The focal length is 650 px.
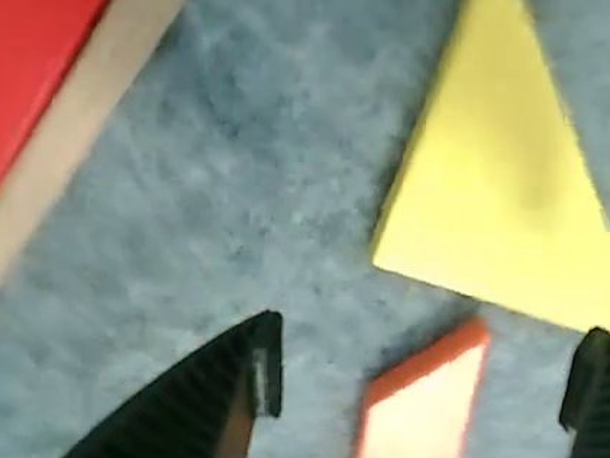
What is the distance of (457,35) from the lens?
0.130m

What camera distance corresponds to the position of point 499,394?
0.544 feet

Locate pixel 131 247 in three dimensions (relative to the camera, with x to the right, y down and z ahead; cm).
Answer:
(-4.0, 0.4, 15.2)

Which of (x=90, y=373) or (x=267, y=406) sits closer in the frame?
(x=267, y=406)

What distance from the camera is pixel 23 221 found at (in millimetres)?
142

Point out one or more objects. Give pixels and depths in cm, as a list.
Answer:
- orange parallelogram (415, 431): 16.2 cm
- yellow triangle (506, 173): 13.6 cm

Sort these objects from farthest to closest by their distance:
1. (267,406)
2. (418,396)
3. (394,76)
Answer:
(418,396) → (394,76) → (267,406)

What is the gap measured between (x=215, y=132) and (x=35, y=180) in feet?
0.126

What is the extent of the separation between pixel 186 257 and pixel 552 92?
8.8 cm

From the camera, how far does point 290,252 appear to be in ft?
0.498

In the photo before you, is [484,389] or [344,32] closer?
[344,32]

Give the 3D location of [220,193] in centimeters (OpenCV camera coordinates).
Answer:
(-1.9, -0.8, 14.7)

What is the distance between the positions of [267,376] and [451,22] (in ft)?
0.260

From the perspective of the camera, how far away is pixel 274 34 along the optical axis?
0.440 ft

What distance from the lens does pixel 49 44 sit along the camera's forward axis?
12.6 cm

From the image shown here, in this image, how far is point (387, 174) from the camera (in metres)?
0.145

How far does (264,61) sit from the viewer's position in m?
0.136

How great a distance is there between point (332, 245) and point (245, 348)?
0.153ft
